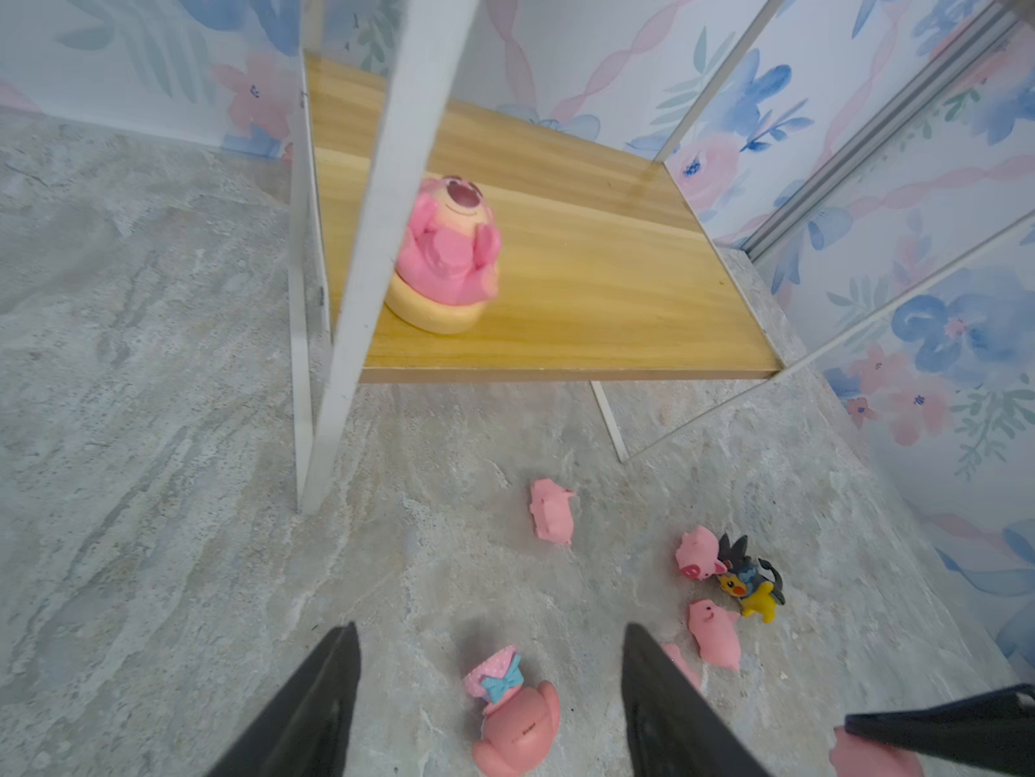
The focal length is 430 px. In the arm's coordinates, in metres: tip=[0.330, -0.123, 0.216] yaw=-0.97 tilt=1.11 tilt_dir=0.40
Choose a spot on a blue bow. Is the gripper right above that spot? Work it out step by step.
Blue bow: pixel (495, 684)
Spot straight below the gripper: (357, 685)
Offset right in the picture ≈ 0.075 m
Offset up in the picture ≈ 0.001 m
Picture right, in the arm's axes = (cos(yaw), sin(yaw)) = (cos(-0.97), sin(-0.97)) = (0.565, -0.825)
Picture up, in the arm's axes = (-sin(yaw), cos(yaw)) = (0.825, 0.565)
Move = offset right × picture right + offset up × picture up = 0.075 × (0.565, -0.825) + 0.001 × (0.825, 0.565) = (0.043, -0.061) m
Target = tip + move = (0.330, -0.123) + (0.043, -0.061) = (0.373, -0.184) m
Length of the move = √(0.043² + (-0.061)²) = 0.075 m
Lined up (within 0.02 m)? 0.075 ≥ 0.02, so no
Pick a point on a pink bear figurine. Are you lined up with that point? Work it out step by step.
Pink bear figurine: pixel (711, 621)
Spot straight below the gripper: (357, 685)
Offset right in the picture ≈ 0.264 m
Offset up in the picture ≈ 0.044 m
Picture right, in the arm's axes = (cos(yaw), sin(yaw)) = (cos(-0.97), sin(-0.97)) = (0.565, -0.825)
Picture up, in the arm's axes = (-sin(yaw), cos(yaw)) = (0.825, 0.565)
Move = offset right × picture right + offset up × picture up = 0.264 × (0.565, -0.825) + 0.044 × (0.825, 0.565) = (0.185, -0.193) m
Target = tip + move = (0.330, -0.123) + (0.185, -0.193) = (0.515, -0.316) m
Length of the move = √(0.185² + (-0.193)²) = 0.267 m
Lined up (within 0.02 m)? 0.267 ≥ 0.02, so no
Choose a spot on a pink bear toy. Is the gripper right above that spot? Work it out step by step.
Pink bear toy: pixel (698, 562)
Spot straight below the gripper: (357, 685)
Offset right in the picture ≈ 0.260 m
Offset up in the picture ≈ 0.085 m
Picture right, in the arm's axes = (cos(yaw), sin(yaw)) = (cos(-0.97), sin(-0.97)) = (0.565, -0.825)
Picture up, in the arm's axes = (-sin(yaw), cos(yaw)) = (0.825, 0.565)
Move = offset right × picture right + offset up × picture up = 0.260 × (0.565, -0.825) + 0.085 × (0.825, 0.565) = (0.217, -0.166) m
Target = tip + move = (0.330, -0.123) + (0.217, -0.166) = (0.547, -0.289) m
Length of the move = √(0.217² + (-0.166)²) = 0.273 m
Lined up (within 0.02 m)? 0.273 ≥ 0.02, so no
